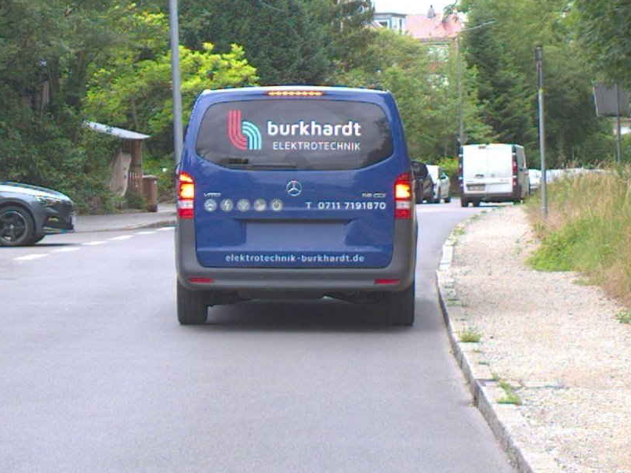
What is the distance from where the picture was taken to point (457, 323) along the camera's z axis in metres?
21.8

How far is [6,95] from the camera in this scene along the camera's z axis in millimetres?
55421

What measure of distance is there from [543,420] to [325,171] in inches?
259

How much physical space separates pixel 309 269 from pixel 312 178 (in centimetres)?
68

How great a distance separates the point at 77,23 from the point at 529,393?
132ft

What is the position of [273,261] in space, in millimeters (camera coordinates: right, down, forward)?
(-315, 186, 20062)

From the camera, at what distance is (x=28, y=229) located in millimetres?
40978

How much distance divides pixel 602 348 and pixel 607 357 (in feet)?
2.69

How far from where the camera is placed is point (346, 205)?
65.7ft

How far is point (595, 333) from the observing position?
19.3m

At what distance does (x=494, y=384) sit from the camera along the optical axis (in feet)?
51.1

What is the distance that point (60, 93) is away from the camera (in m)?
60.9

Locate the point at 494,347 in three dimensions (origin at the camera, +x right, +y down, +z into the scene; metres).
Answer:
(1.17, 0.72, 17.68)

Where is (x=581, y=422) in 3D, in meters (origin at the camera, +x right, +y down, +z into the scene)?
(1.33, 0.93, 13.63)

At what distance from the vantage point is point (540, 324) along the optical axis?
2020 cm

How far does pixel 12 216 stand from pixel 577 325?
863 inches

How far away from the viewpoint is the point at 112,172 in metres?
63.2
